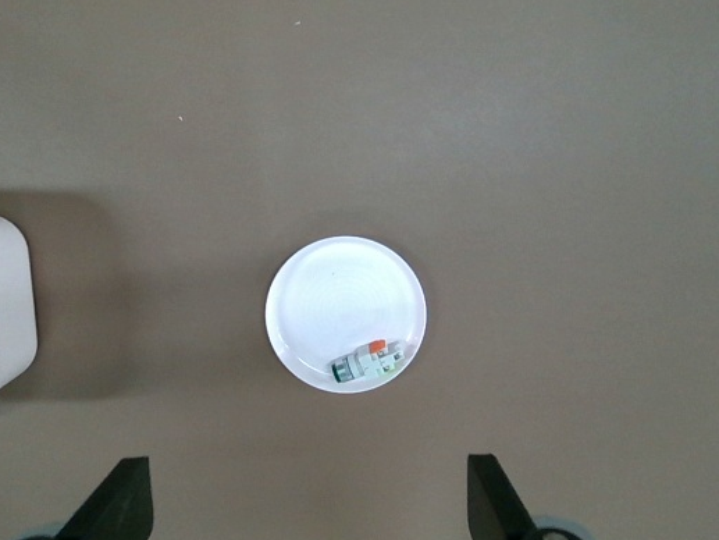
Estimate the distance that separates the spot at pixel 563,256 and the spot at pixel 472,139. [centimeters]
Roughly 17.1 cm.
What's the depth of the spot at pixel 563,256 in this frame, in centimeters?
Roughly 62.5 cm.
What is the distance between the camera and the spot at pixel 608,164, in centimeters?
Roughly 60.9 cm.
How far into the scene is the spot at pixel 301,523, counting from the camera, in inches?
Roughly 26.6 in.
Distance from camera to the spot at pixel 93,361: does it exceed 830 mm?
No.
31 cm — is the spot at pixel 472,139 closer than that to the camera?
No.
